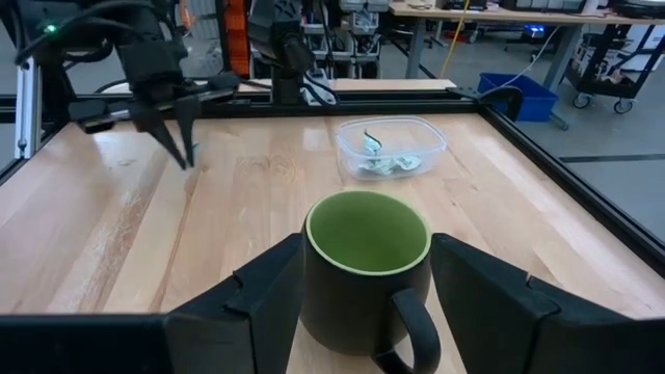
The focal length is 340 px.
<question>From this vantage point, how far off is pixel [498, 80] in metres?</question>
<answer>2.83 m.</answer>
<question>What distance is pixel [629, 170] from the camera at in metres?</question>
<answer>2.34 m.</answer>
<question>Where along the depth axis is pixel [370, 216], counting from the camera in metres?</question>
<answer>0.26 m.</answer>
